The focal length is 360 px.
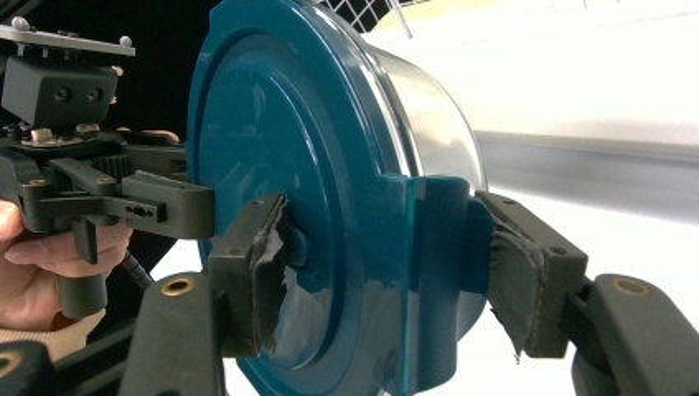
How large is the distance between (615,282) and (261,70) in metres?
0.103

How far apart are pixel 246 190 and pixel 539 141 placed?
23.0 cm

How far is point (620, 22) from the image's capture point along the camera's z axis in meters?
0.293

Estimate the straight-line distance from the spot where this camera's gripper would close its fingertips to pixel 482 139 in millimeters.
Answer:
229

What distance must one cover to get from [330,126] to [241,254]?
3.8 cm

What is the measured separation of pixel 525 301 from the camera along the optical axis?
72mm

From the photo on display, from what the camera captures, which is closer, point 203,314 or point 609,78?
point 203,314

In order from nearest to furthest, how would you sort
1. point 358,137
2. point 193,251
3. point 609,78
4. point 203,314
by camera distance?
point 203,314 < point 358,137 < point 609,78 < point 193,251

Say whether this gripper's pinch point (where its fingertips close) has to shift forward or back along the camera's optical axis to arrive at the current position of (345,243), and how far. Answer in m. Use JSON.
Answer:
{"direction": "back", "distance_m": 0.026}

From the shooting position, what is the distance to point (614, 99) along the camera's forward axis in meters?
0.253

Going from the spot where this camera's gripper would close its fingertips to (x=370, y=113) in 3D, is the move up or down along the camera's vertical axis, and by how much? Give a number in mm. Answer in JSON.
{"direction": "up", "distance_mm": 27}

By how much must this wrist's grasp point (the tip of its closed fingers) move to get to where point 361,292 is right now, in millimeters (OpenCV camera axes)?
(-6, 14, -29)

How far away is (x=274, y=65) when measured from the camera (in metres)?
0.104

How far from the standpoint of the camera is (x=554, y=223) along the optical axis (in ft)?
0.779

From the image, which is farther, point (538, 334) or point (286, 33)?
point (286, 33)

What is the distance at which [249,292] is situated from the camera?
66mm

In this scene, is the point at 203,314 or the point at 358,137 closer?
the point at 203,314

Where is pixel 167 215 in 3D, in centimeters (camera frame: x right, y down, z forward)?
(-7.7, 0.7, 15.2)

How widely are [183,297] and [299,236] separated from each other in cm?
3.9

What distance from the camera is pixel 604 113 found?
0.821 ft

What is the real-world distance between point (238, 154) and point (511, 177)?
21.8cm

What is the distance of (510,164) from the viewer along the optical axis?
0.284 metres

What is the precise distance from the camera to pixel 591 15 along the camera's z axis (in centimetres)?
31.6

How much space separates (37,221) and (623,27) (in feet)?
1.332

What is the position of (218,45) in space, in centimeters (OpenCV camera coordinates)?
(-5.0, -5.9, 13.7)

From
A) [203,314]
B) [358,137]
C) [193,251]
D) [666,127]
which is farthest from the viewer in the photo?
[193,251]

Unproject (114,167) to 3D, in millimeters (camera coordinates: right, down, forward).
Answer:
(-129, -17, 197)
